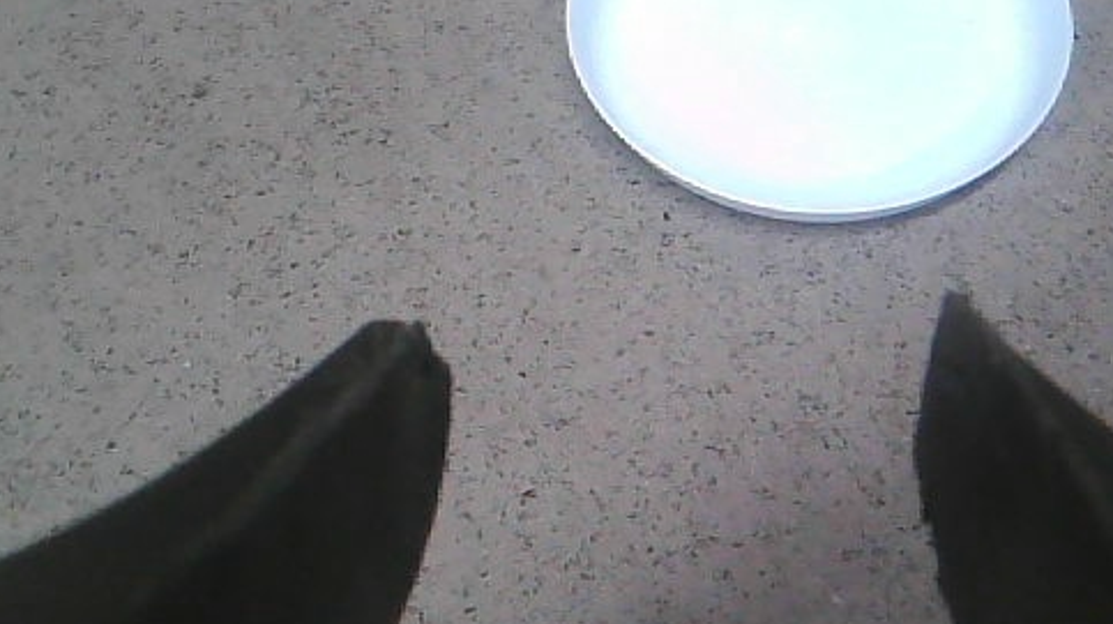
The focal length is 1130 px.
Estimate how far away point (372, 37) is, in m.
0.435
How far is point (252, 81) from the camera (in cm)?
42.3
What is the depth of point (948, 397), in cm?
11.4
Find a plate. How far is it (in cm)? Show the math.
Pixel: (823, 26)
Edge pixels: (568, 28), (1070, 28)
Size in pixels = 1070 − 568 = 502 px
True size ≈ 18.1 cm
Distance from the camera = focal length × true size / size in pixels = 1130 × 18.1 / 502 = 40.7 cm
